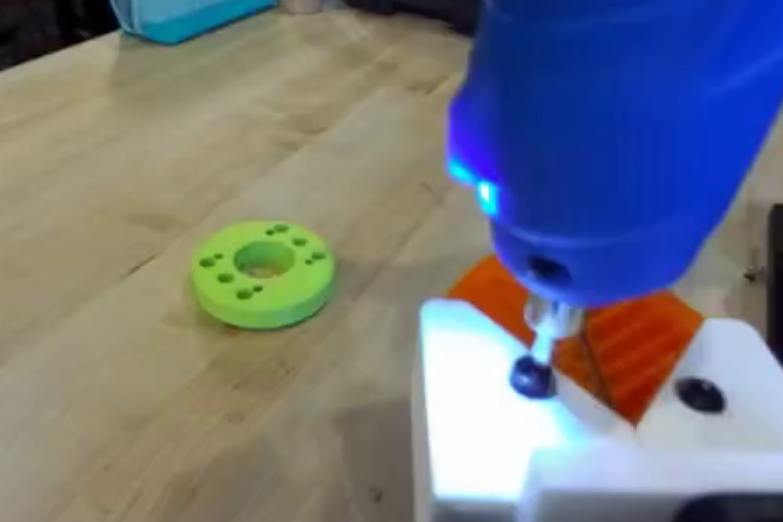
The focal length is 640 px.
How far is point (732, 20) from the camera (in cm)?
7.8
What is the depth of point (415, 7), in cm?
84.9
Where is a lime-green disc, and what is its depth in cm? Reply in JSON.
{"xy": [261, 270], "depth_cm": 41.6}
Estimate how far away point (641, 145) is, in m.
0.09
